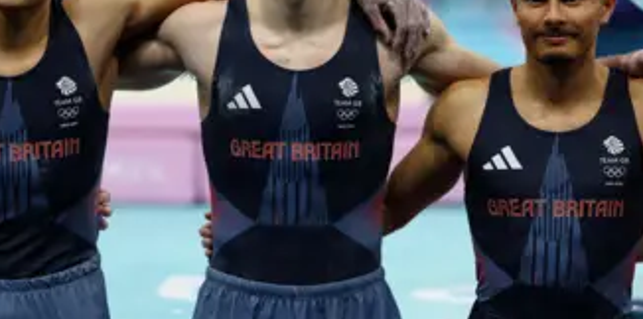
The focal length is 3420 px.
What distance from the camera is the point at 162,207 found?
15882 mm

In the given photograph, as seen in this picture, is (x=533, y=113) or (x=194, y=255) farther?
(x=194, y=255)

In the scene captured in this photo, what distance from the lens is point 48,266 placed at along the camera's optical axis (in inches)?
311

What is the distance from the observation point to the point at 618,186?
7.58 meters

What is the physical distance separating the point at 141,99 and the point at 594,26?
36.3ft

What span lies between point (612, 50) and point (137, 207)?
368 cm

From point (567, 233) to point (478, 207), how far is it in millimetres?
240

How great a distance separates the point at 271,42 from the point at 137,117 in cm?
896

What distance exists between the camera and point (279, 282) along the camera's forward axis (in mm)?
7788

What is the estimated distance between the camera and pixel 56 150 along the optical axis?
7888mm

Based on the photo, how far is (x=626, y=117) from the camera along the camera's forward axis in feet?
25.1

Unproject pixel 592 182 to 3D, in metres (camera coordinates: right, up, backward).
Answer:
(0.60, -0.05, -7.56)

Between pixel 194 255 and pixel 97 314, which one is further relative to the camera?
pixel 194 255

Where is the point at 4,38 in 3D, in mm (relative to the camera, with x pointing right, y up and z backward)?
(-738, 283, -7957)

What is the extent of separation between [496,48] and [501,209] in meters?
20.4

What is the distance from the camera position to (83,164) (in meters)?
8.00

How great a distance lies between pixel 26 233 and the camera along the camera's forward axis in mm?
7876

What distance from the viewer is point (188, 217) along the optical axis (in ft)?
50.3

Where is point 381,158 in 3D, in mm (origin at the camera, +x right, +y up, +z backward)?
(140, 2, -7938)

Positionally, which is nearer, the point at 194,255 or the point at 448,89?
the point at 448,89

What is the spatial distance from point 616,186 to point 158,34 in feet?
4.20
